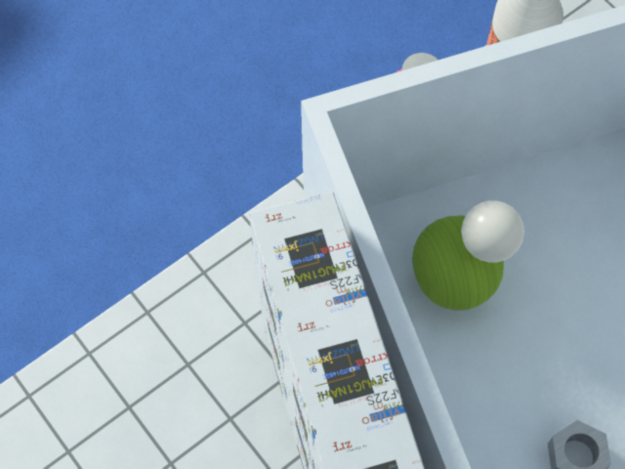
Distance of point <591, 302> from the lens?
From where the picture was taken, point <591, 302> is about 0.872 m away.
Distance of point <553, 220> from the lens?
From where the picture was taken, point <553, 220> is about 0.902 m away.
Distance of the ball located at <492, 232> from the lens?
From where the picture was taken, the ball located at <492, 232> is about 0.778 m away.
